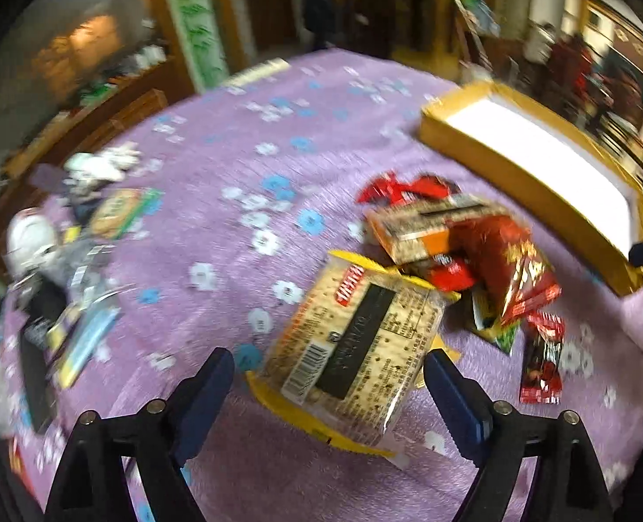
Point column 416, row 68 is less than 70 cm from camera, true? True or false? False
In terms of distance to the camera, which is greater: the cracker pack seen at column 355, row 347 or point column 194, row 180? Point column 194, row 180 is further.
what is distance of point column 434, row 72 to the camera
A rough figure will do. Close to 162 cm.
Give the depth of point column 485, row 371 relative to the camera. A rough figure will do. It's roughly 15 cm from the lens.
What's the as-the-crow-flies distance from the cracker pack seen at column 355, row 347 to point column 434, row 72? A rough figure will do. 232 cm or so.
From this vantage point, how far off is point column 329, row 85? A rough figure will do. That's 41 cm.
